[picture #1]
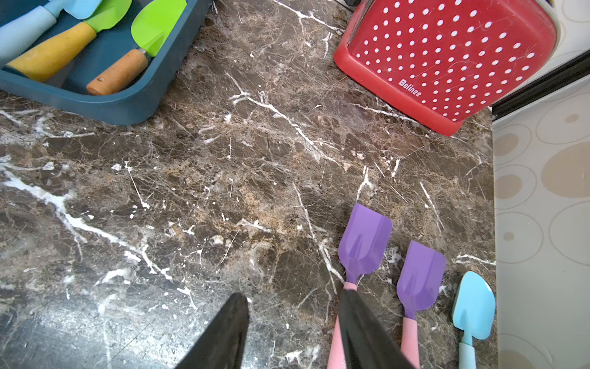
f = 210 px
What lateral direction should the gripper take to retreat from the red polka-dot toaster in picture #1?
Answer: left
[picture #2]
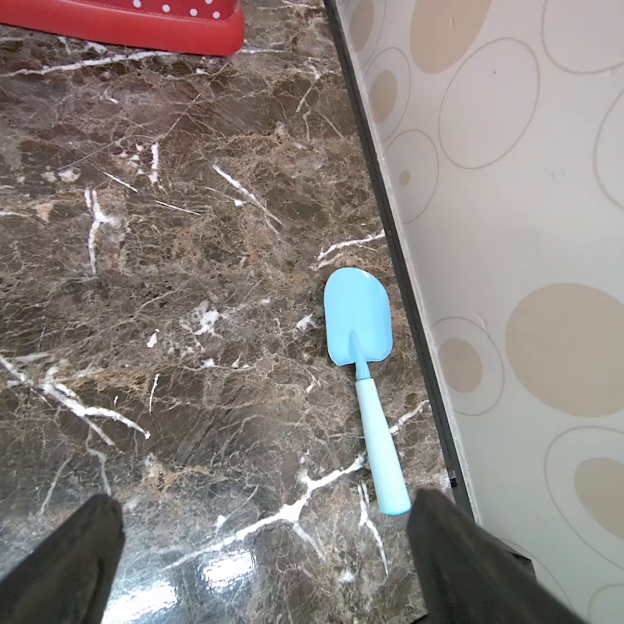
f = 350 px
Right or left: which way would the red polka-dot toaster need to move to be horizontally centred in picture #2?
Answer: right
